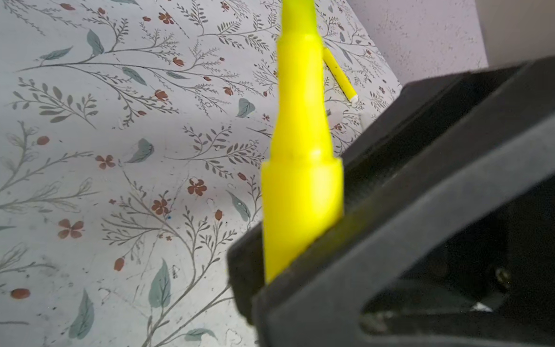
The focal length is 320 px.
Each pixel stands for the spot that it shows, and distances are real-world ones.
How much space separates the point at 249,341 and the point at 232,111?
21.6cm

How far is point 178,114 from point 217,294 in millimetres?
161

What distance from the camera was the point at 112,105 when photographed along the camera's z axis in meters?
0.284

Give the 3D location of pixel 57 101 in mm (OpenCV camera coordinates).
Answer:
(-163, -50, 262)

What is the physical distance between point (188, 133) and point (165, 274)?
0.127 metres

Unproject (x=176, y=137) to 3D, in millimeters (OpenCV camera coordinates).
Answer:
(-88, -29, 301)

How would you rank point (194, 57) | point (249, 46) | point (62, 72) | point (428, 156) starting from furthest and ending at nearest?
point (249, 46)
point (194, 57)
point (62, 72)
point (428, 156)

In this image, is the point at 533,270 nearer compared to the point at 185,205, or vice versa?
the point at 533,270

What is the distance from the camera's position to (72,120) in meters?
0.260

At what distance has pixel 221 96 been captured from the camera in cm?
35.9

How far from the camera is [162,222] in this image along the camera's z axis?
252 millimetres

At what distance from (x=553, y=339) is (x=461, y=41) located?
720 mm

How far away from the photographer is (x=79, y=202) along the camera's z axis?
9.12 inches

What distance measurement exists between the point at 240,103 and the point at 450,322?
334mm

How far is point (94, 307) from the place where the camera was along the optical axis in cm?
20.4

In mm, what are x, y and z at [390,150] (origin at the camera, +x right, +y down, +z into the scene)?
(28, -5, 79)

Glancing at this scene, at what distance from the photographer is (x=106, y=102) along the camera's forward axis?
0.283 meters

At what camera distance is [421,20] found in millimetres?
689

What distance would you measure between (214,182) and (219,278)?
0.082 m

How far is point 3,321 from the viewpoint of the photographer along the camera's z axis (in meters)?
0.181

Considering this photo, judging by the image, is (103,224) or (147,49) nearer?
(103,224)

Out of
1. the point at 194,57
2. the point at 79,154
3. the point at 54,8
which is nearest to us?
the point at 79,154

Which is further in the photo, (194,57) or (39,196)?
(194,57)
